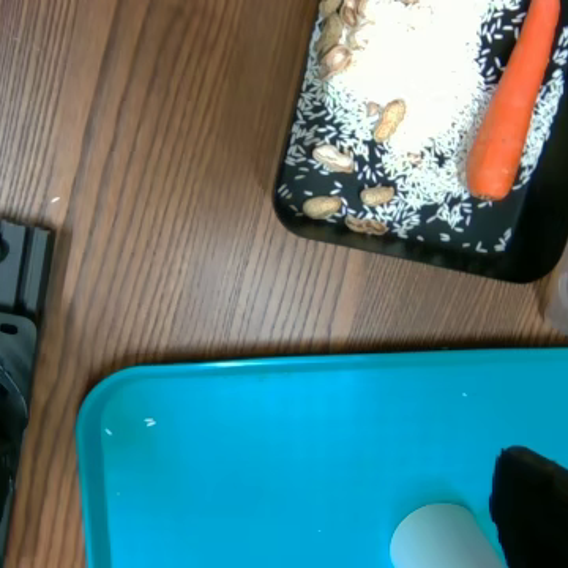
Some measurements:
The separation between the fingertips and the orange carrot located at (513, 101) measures 30.3 cm.
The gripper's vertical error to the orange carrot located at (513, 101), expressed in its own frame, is 3.7 cm up.
